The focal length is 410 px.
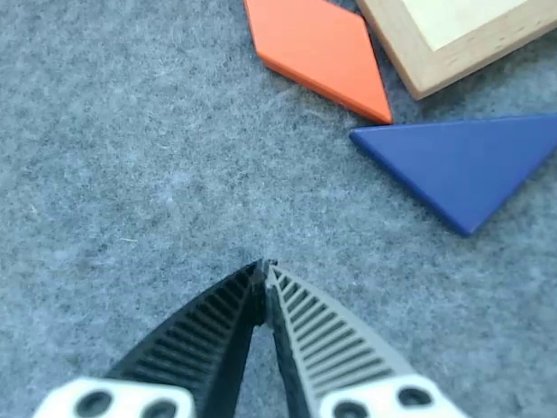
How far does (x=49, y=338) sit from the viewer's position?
0.15 metres

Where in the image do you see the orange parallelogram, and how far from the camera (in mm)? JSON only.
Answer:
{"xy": [314, 49], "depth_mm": 130}

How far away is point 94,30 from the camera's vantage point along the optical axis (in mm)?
155

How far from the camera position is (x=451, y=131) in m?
0.12

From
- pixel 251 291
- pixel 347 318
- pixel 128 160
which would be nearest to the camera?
pixel 347 318

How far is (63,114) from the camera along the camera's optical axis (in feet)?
0.51

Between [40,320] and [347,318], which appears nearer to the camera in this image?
[347,318]

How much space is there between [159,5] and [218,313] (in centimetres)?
11.5

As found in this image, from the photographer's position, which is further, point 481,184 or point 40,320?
point 40,320

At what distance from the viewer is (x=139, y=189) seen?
147 millimetres

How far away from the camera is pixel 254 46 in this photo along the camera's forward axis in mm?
135

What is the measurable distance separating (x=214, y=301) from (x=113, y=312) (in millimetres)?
58

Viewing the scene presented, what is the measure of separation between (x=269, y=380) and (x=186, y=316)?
0.05 metres

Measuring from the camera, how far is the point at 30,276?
152 mm

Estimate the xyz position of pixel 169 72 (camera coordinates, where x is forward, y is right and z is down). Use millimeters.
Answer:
(148, -39, -49)

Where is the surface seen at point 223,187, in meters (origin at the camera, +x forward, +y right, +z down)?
(0.141, -0.019, -0.007)

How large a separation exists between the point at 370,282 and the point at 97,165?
4.17 inches

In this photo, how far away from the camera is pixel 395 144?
12.4 cm
